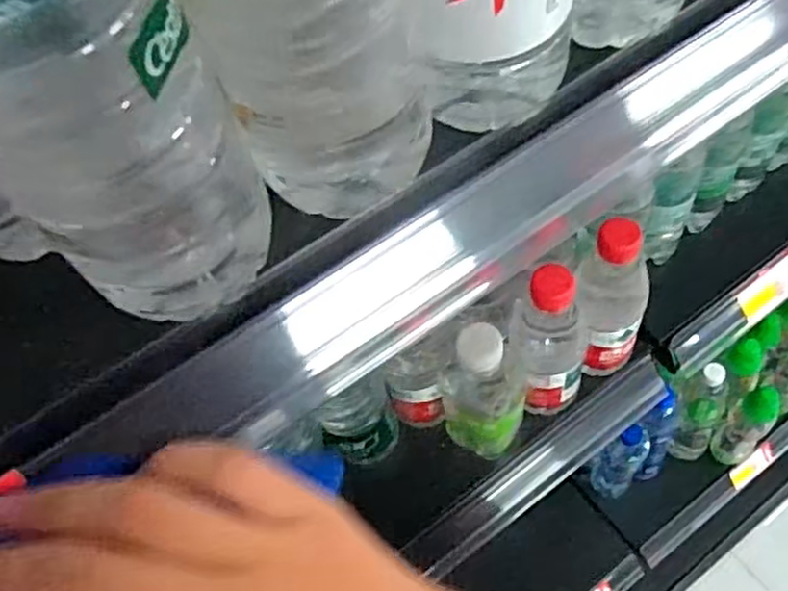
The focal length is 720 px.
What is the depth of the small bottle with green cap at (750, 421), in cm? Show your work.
Edge pixels: (777, 389), (718, 462)
Physical size ≈ 14.7 cm
Size in the image = √((777 − 718)² + (462 − 389)²) = 94 px
Distance from the camera = focal length × physical size ÷ size in the image = 720 × 14.7 ÷ 94 = 112.6 cm
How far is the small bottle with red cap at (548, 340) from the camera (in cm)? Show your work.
Edge pixels: (546, 263), (557, 413)
Physical size ≈ 12.0 cm
Size in the image = √((557 − 546)² + (413 − 263)²) = 150 px
Distance from the camera = focal length × physical size ÷ size in the image = 720 × 12.0 ÷ 150 = 57.6 cm
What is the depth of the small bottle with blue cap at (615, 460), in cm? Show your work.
Edge pixels: (592, 489), (648, 432)
Physical size ≈ 12.2 cm
Size in the image = √((648 − 592)² + (489 − 432)²) = 80 px
Distance from the camera = focal length × physical size ÷ size in the image = 720 × 12.2 ÷ 80 = 109.8 cm
